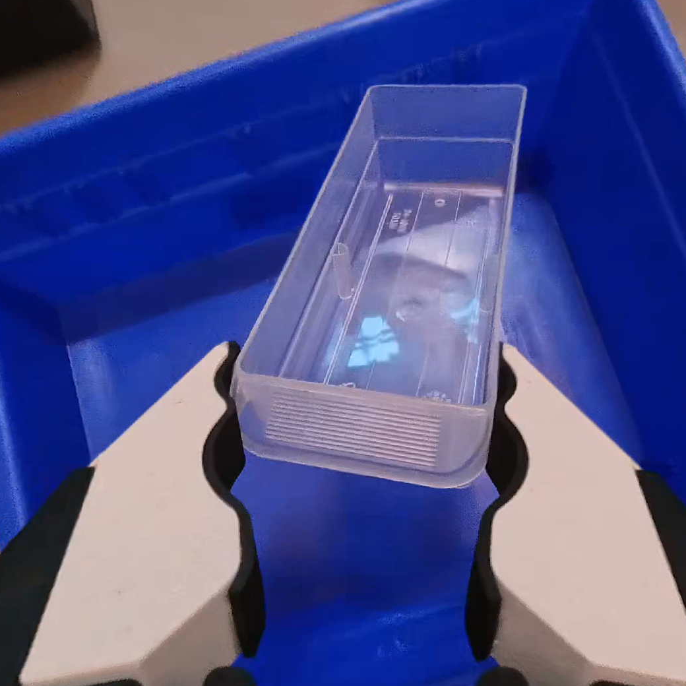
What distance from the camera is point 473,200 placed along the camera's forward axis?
0.722 feet

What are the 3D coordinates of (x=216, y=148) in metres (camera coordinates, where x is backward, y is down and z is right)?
(-0.223, -0.075, -0.049)

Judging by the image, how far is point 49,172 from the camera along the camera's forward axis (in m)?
0.213

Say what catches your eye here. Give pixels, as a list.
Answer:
- clear plastic drawer (390,280)

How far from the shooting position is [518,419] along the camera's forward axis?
0.099 meters

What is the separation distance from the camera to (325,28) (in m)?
0.191

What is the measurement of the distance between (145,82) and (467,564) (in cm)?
31.2

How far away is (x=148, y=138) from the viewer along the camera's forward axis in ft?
0.690

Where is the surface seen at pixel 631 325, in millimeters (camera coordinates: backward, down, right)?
(-225, -6, 126)

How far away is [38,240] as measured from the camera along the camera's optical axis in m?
0.244

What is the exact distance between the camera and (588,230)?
242 mm

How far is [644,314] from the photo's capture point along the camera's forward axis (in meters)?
0.214
